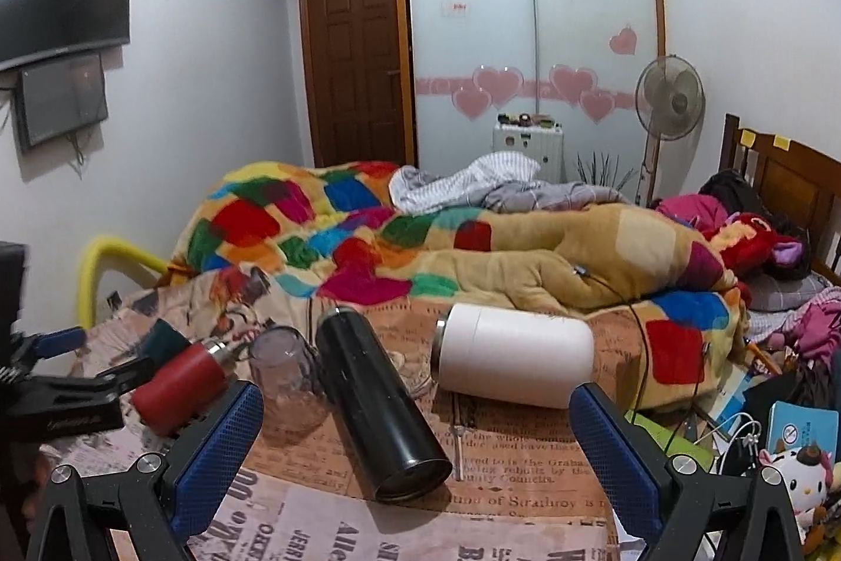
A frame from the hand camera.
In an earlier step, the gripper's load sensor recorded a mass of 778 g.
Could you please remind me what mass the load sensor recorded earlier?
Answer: The load sensor recorded a mass of 778 g.
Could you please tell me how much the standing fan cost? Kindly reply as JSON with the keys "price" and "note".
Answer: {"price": null, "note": "The price of the fan cannot be told from the photo."}
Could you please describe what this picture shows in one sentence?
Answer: The picture shows a bedroom seen past a gripper's blue-padded fingers, with several drink containers lying or standing on a newspaper-print surface in front of a bed with a colourful patchwork cover.
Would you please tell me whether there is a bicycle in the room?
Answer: No, there is no bicycle to be seen in the room.
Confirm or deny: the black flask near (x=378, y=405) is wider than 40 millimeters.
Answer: yes
